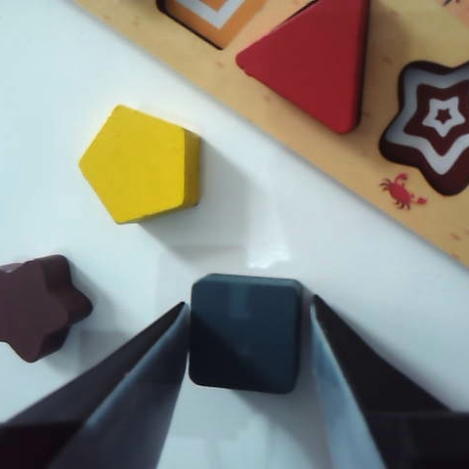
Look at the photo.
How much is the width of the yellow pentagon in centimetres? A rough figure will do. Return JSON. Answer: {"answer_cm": 4}
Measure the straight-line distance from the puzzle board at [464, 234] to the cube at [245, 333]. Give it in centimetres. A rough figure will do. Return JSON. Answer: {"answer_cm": 6}
